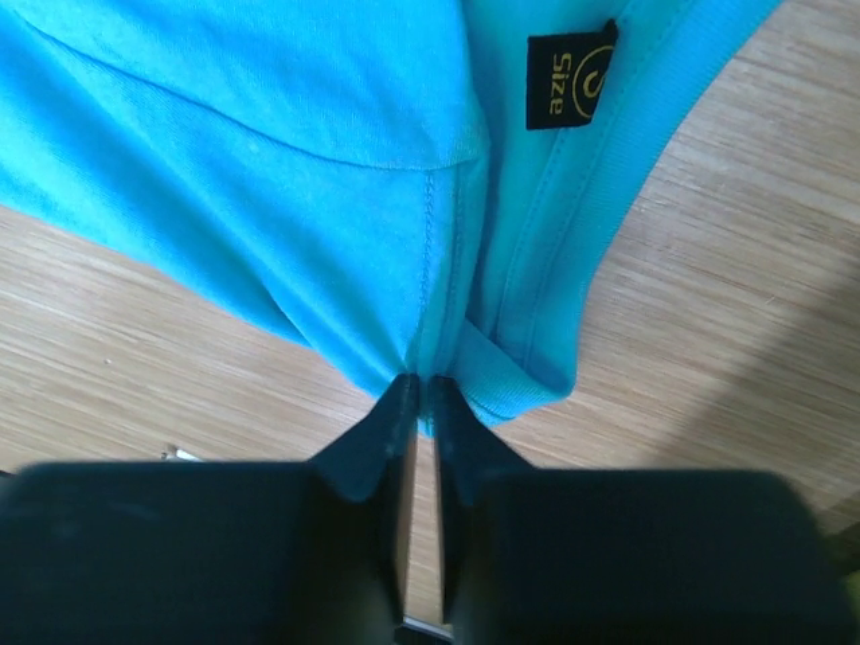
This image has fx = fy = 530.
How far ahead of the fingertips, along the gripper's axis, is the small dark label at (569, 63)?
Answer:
2.2 centimeters.
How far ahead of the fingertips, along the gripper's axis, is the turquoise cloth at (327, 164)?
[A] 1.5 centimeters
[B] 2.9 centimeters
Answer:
B
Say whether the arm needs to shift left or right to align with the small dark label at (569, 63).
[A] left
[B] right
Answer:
B
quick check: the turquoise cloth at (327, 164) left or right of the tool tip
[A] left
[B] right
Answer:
A
